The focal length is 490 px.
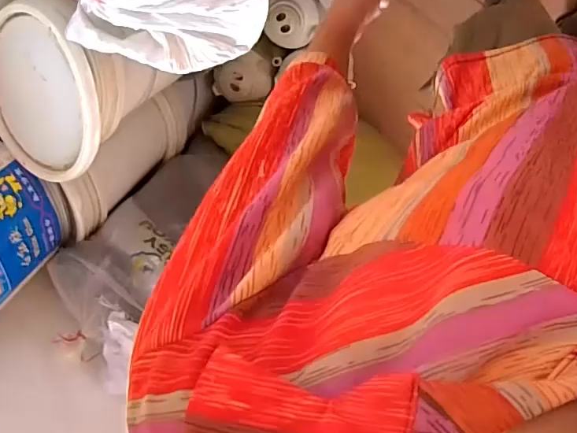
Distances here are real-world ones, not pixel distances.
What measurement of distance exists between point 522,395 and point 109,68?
0.772 meters

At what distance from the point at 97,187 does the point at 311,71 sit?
726 mm

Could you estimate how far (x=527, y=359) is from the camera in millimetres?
161

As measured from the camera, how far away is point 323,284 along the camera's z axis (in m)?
0.206

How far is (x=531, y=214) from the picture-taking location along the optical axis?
0.626ft

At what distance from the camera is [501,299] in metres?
0.170

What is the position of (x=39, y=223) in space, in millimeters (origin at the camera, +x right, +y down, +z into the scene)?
(-515, 29, 900)

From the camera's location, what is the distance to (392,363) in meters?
0.169

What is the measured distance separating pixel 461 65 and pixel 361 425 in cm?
39.4

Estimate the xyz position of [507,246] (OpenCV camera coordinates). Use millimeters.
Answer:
(88, 14, 182)

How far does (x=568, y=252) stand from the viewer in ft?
0.587

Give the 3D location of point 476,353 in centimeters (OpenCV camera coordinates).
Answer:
(6.5, 5.1, 16.0)

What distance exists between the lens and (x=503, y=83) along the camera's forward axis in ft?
1.285

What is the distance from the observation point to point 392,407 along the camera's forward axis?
14.6 cm

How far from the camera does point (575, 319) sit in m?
0.163
